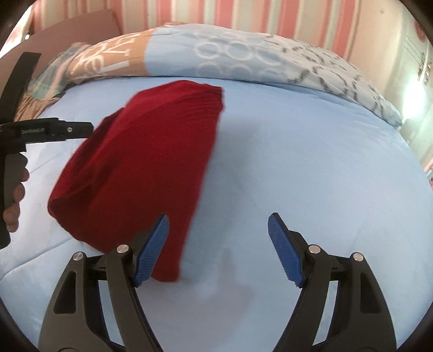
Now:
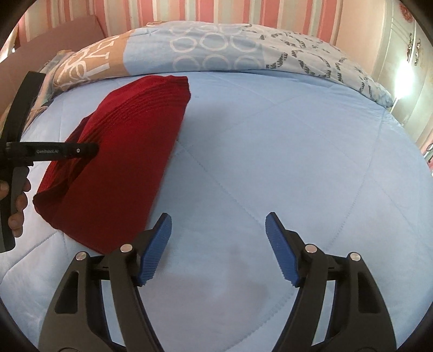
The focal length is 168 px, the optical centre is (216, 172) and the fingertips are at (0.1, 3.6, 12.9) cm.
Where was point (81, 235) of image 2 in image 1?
[99, 242]
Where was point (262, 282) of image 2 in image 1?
[275, 291]
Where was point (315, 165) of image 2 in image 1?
[334, 183]
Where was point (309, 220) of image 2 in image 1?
[328, 236]
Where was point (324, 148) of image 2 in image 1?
[341, 167]
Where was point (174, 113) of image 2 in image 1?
[209, 123]
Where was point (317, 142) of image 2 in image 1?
[335, 161]
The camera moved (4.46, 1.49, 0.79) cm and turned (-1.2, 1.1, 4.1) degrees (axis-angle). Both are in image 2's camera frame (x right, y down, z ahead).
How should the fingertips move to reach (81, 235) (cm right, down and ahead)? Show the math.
In image 1: (99, 242)
Lens distortion: too large to triangulate
Estimated depth ≈ 14.5 cm
Right of the camera ≈ -16.7 cm
Down from the camera ≈ 7.7 cm
Offset = (right, down, depth) - fingertips = (-16.7, 7.7, 14.5) - (0.1, 3.6, 12.9) = (-16.8, 4.1, 1.6) cm
If I closed now, would that point be between the fingertips? no
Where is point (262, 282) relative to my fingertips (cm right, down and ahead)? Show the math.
In image 1: (275, 291)
Lens distortion: too large to triangulate
Estimated depth ≈ 14.6 cm
Right of the camera ≈ 4.8 cm
Down from the camera ≈ 11.6 cm
Offset = (right, down, depth) - fingertips = (4.8, 11.6, 14.6) - (0.1, 3.6, 12.9) = (4.7, 8.0, 1.7) cm
If I closed now, would that point be between the fingertips? no
